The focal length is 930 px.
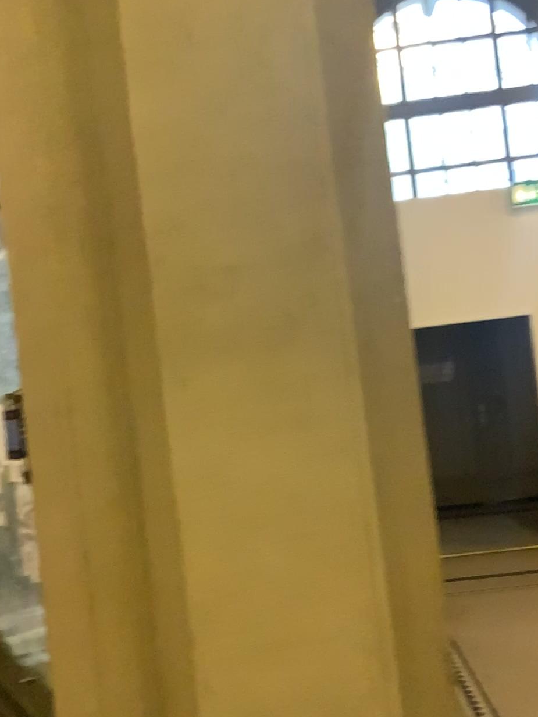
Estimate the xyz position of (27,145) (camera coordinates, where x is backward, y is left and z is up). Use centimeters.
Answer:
(-274, 71, 63)

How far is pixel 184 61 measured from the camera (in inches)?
103

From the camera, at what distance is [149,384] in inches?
102

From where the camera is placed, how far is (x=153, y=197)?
8.49 feet

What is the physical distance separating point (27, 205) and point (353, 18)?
46.2 inches

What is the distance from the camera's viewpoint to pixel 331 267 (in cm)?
270

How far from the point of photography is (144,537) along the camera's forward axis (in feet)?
8.68

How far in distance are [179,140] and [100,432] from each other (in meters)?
0.85

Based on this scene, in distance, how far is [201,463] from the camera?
2568mm

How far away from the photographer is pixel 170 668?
8.42ft

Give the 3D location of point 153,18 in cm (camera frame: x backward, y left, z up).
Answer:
(-261, 32, 95)

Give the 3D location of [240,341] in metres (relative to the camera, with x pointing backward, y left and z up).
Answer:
(-2.61, 0.08, 0.05)

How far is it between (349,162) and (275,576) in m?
1.25

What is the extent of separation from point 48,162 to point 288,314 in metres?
0.81

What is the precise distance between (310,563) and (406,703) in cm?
56

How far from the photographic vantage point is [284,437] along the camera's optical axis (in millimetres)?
2617

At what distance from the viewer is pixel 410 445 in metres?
2.90
